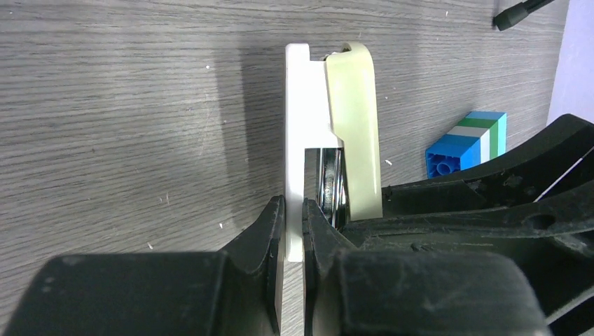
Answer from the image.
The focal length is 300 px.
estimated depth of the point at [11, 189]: 4 inches
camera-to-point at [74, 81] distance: 4 inches
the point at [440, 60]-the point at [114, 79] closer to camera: The point at [114, 79]
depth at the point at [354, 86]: 5 inches
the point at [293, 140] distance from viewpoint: 5 inches
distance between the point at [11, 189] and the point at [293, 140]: 4 inches
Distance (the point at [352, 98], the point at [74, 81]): 4 inches
